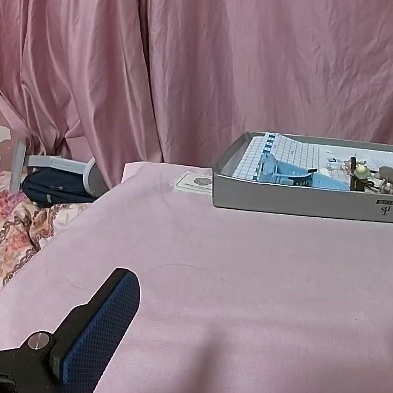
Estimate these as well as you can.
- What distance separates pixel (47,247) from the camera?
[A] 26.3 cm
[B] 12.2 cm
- A
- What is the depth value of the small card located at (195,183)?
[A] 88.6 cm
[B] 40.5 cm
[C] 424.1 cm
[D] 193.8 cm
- B
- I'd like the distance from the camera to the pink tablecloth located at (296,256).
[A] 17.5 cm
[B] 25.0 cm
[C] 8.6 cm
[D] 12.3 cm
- B
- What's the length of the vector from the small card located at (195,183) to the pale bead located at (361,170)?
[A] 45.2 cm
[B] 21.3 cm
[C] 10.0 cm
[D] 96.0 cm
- B
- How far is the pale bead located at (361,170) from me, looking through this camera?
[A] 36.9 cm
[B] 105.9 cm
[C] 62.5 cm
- A
